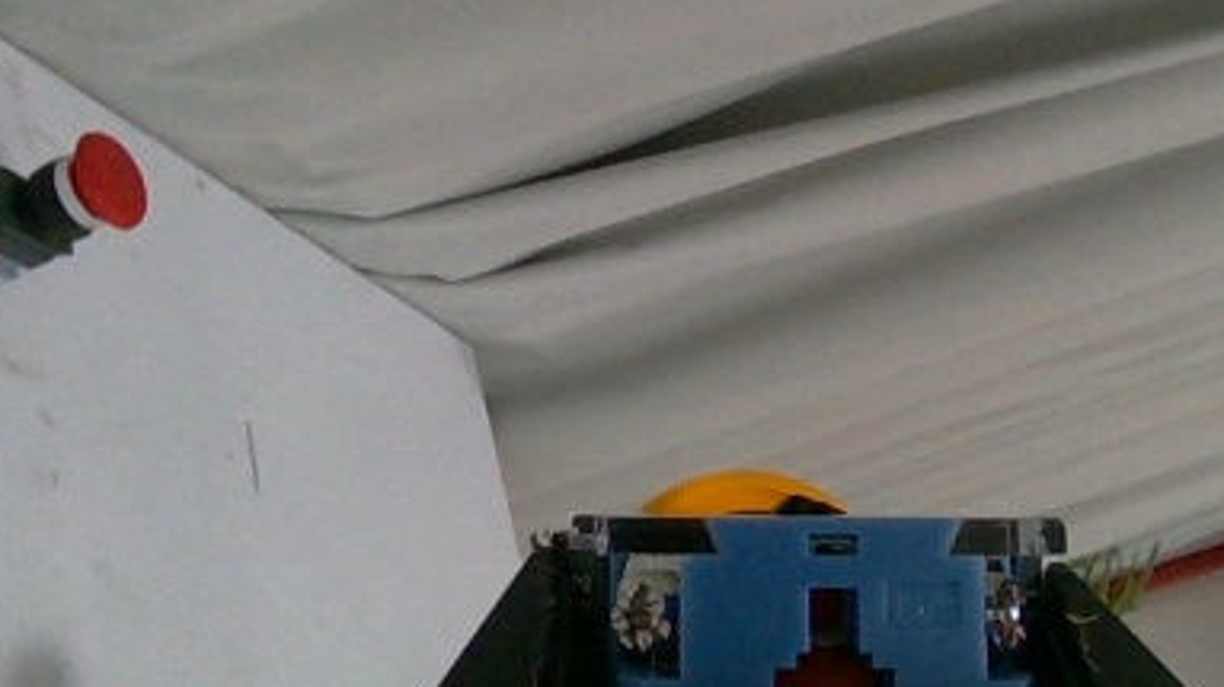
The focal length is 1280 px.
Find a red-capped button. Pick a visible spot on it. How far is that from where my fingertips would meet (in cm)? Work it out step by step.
Where the fingertips would meet: pixel (781, 556), depth ≈ 10.2 cm
Red-capped button: pixel (110, 183), depth ≈ 47.4 cm
Forward = object depth - fingertip depth = 47.4 - 10.2 = 37.2 cm
Right of the fingertips ≈ -21.8 cm
Down from the fingertips ≈ -6.0 cm
Straight-line distance = √(forward² + right² + down²) = √(37.2² + (-21.8)² + (-6.0)²) = 43.5 cm
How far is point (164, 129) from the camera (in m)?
0.64
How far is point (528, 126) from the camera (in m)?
0.69
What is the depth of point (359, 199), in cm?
72.8
